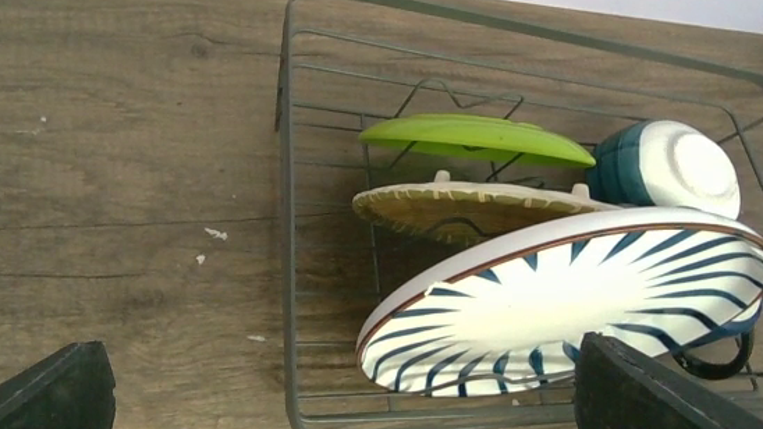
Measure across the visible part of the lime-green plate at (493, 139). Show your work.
Real span ≈ 12.3 cm
Opposite edges: (373, 126), (583, 148)
Span in pixels = √((583 - 373)² + (148 - 126)²) = 211 px
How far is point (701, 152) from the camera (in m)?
0.41
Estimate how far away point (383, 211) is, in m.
0.32
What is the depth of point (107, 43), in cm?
38.7
